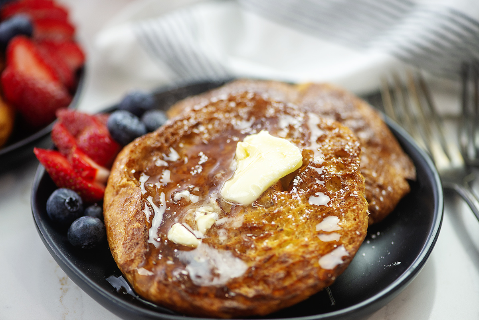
How far does pixel (153, 122) lie from the point of view of this shot?
Answer:
Measured from the camera, pixel (153, 122) is 0.272 metres away.
Quick one: the pat of butter @ (259, 166) nearer the lens than the french toast @ (349, 113)?
Answer:
yes
Let me know the depth of the blueberry @ (125, 126).
Answer:
The camera is separated from the blueberry @ (125, 126) by 0.256 metres.
Work out how far pixel (24, 246) is from the camera's viewpoint.
Answer:
The range from the camera to pixel (24, 246) is 0.247 metres.
How far do you reckon the pat of butter @ (259, 166) is from pixel (173, 267)?
Answer:
The distance from the pat of butter @ (259, 166) to pixel (173, 267) is 0.047 metres.
Check if pixel (173, 267) is closer to camera than pixel (173, 132).
Answer:
yes
how far apart the blueberry @ (125, 126) and the french toast @ (349, 113)
Answer:
Going straight from the blueberry @ (125, 126) to the french toast @ (349, 113) covers 0.099 metres.
